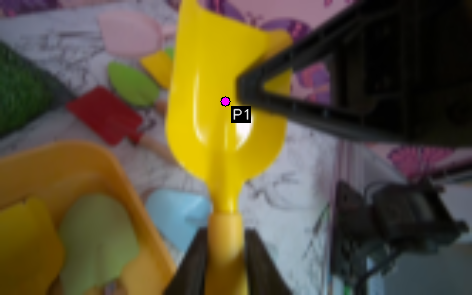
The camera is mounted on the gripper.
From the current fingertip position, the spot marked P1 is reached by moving 0.2 centimetres to the left, 6.6 centimetres up and 3.1 centimetres forward.
